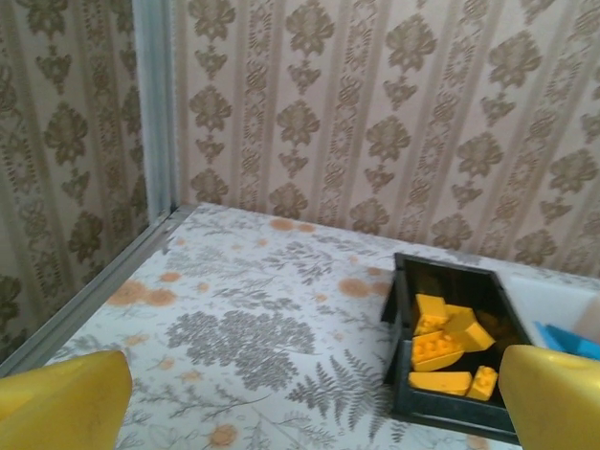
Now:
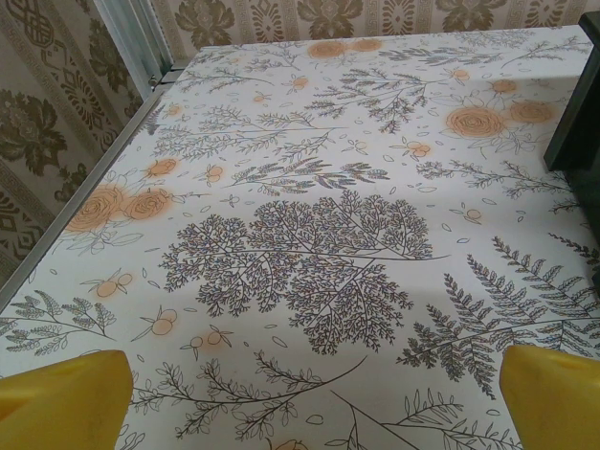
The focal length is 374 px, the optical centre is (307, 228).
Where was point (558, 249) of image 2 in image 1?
[373, 359]
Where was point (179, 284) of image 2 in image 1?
[176, 345]
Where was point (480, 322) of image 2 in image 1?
[328, 386]
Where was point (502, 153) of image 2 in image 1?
[362, 308]
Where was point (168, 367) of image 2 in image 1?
[167, 385]
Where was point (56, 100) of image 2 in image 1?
[106, 218]
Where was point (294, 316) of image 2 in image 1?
[238, 370]
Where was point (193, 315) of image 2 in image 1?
[183, 362]
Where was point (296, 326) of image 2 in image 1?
[238, 375]
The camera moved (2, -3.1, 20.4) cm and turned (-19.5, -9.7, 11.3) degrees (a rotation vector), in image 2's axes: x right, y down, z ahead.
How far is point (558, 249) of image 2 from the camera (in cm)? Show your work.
In image 1: (373, 359)
Lens distortion: small
With the camera's turn undone = (373, 359) rotated by (19.5, 9.7, -11.3) degrees = (448, 209)
Parallax in x = 448 - 558 = -110 px
Pixels from centre = 448 - 307 = 141 px
Depth = (focal length * move right - pixels from centre * move ahead) / parallax = (374 * 2 - 141 * 20.4) / (-110) = (748 - 2876.4) / (-110) = -2128.4 / (-110) = 19.3 cm
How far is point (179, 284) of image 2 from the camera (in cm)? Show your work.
In image 1: (176, 345)
Lens distortion: small
With the camera's turn undone = (176, 345) rotated by (19.5, 9.7, -11.3) degrees = (260, 228)
Parallax in x = 260 - 179 = 81 px
Pixels from centre = 260 - 307 = -47 px
Depth = (focal length * move right - pixels from centre * move ahead) / parallax = (374 * 2 - (-47) * 20.4) / 81 = (748 - (-958.8)) / 81 = 1706.8 / 81 = 21.1 cm
